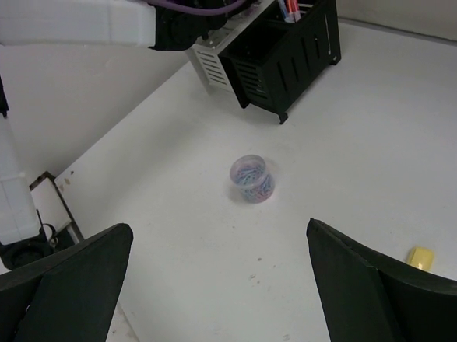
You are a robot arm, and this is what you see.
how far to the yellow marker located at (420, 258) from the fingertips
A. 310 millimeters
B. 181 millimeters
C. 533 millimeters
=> A. 310 millimeters
